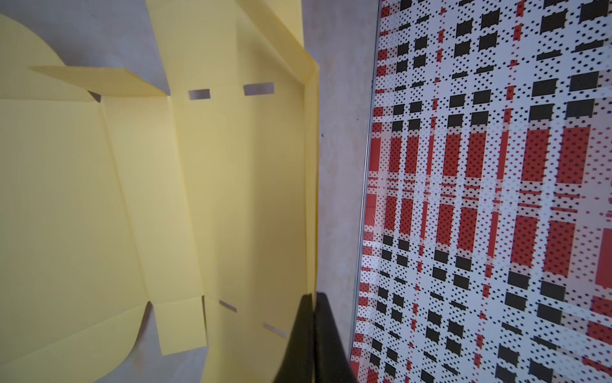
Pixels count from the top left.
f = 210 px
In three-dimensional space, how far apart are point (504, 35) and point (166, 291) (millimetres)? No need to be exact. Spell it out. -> Five hundred twenty-seven millimetres
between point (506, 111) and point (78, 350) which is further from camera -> Point (506, 111)
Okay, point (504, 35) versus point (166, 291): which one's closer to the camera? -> Point (166, 291)
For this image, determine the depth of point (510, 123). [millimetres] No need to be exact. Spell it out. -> Three hundred twenty millimetres
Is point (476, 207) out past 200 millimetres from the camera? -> Yes
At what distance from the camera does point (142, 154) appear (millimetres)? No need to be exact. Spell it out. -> One hundred fifty-one millimetres
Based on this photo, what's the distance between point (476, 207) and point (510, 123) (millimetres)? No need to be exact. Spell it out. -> One hundred twenty-seven millimetres
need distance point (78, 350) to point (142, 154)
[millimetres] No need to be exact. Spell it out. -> One hundred twenty-nine millimetres
